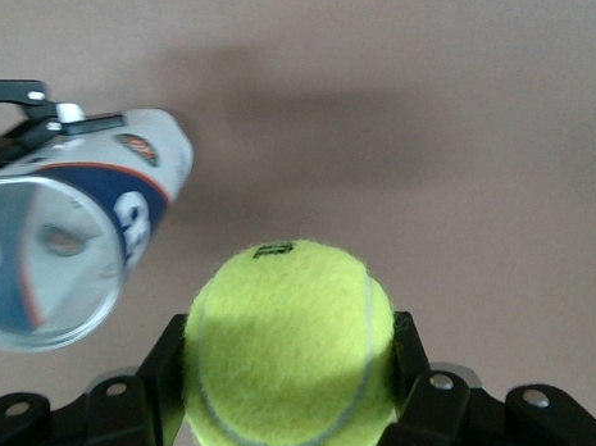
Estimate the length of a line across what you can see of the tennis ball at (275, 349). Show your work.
True size ≈ 5.5 cm
Edge pixels: (185, 349), (390, 349)
Apparent size = 390 - 185 = 205 px
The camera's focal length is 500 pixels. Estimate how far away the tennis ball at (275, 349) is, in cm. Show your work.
Distance from the camera = focal length * true size / apparent size = 500 * 5.5 / 205 = 13.4 cm
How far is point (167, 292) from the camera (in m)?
0.45
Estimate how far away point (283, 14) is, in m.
0.37
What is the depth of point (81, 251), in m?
0.28
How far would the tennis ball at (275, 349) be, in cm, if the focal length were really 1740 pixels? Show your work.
Distance from the camera = focal length * true size / apparent size = 1740 * 5.5 / 205 = 46.7 cm
